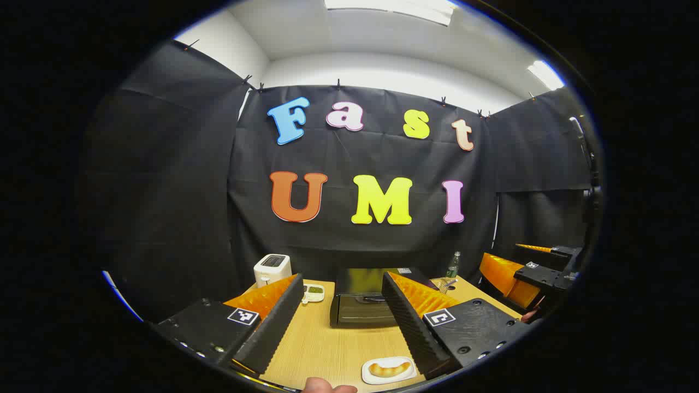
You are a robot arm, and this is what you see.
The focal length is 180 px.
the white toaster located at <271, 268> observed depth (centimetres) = 54.7
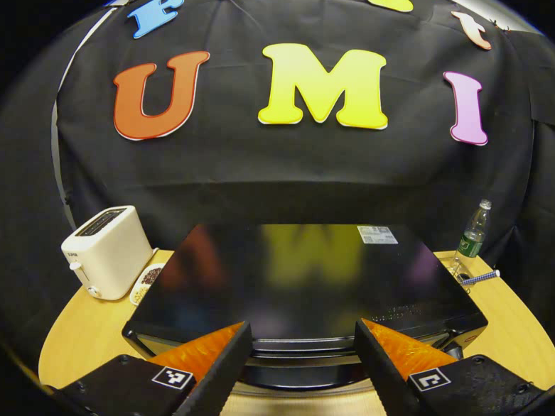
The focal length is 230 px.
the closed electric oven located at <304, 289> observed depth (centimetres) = 16.9
